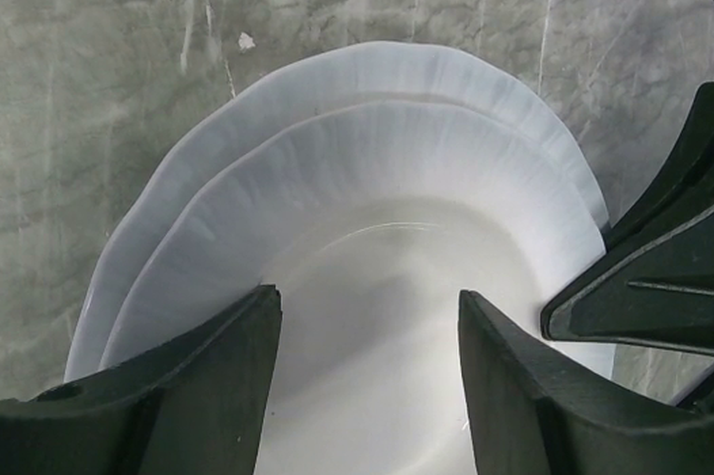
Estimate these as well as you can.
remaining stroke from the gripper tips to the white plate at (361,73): 50 millimeters
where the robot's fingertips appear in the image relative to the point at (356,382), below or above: above
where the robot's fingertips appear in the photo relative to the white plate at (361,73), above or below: below
